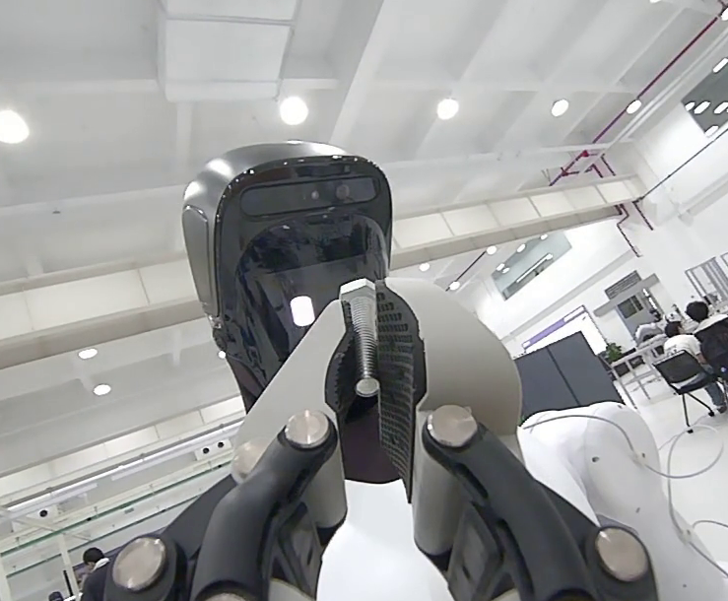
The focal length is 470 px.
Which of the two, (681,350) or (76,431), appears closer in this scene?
(681,350)

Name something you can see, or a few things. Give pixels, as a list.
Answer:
- threaded metal bolt (359, 337)

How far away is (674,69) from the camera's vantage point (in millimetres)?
6282

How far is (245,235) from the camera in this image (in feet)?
1.111

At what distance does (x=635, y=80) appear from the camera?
6.306 m

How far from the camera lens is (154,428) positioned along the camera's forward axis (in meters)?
6.392

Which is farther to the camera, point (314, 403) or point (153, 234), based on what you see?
point (153, 234)

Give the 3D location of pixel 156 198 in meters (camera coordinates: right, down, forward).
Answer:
(-1.990, -0.966, 4.647)

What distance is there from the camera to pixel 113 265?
4898mm

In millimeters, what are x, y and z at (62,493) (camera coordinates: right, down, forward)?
(-3491, 2212, 5602)

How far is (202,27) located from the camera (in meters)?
3.543

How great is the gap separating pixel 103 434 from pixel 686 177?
29.074ft

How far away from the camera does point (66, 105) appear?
3.695m

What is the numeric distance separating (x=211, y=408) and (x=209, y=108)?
407.6 centimetres

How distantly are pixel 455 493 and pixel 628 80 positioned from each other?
782.2 centimetres

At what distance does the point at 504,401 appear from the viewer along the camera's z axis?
0.312ft

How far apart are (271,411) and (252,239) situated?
261 mm

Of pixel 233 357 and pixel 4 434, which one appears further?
pixel 4 434
